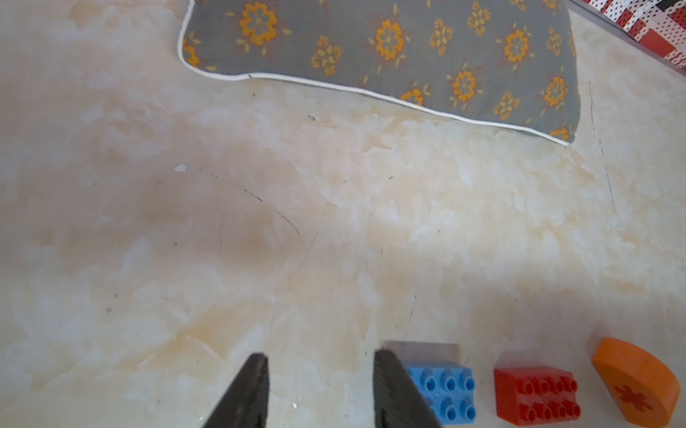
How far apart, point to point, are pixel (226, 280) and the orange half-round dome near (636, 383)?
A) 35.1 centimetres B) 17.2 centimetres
A) 35.1 centimetres

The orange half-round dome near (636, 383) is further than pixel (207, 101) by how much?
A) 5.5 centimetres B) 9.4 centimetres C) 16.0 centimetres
B) 9.4 centimetres

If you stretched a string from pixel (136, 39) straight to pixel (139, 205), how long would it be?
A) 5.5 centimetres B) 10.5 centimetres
B) 10.5 centimetres

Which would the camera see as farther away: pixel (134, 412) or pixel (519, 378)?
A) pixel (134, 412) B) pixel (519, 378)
B) pixel (519, 378)

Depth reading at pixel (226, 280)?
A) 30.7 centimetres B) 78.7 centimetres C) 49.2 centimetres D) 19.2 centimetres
D) 19.2 centimetres

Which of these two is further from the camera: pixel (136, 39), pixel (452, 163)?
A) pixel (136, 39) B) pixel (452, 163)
B) pixel (452, 163)

